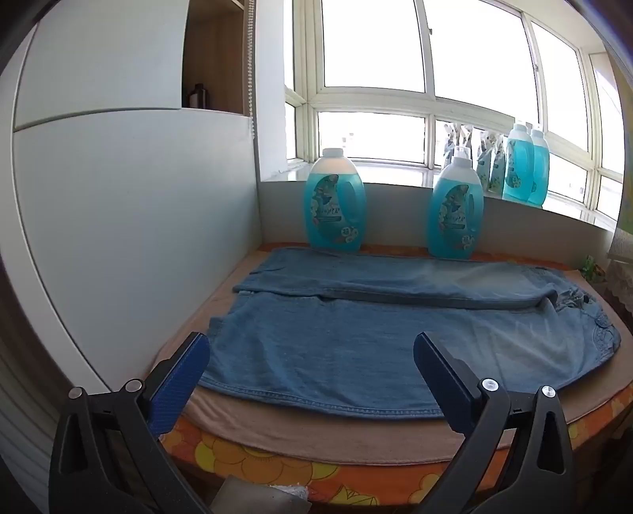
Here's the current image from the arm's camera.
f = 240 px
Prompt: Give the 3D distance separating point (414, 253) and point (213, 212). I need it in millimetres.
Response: approx. 488 millimeters

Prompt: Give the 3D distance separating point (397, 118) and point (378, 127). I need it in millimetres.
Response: approx. 116 millimeters

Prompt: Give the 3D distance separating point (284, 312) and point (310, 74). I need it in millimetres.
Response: approx. 1184 millimeters

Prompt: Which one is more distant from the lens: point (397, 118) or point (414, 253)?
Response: point (397, 118)

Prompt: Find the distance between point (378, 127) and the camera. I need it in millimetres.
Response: approx. 1099 millimeters

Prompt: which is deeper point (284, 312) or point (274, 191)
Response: point (274, 191)

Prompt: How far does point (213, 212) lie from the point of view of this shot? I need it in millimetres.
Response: approx. 441 millimeters

